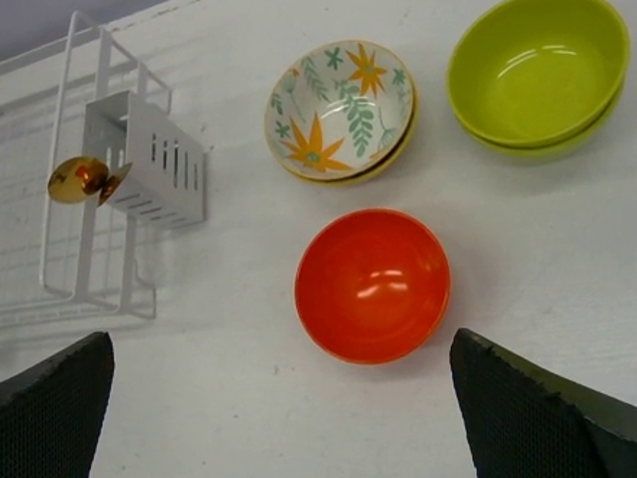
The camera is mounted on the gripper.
I want to know how far the spot at x=396, y=22 is from the camera. -> 533 mm
Who is nearer to the camera, the spot at x=432, y=84 or the spot at x=48, y=16? -> The spot at x=432, y=84
Depth reading at the spot at x=435, y=62? -> 505 mm
What's the camera depth reading for the spot at x=137, y=132? -> 459 mm
For the spot at x=165, y=308 and the spot at x=6, y=189, which is farther from the camera? -> The spot at x=6, y=189
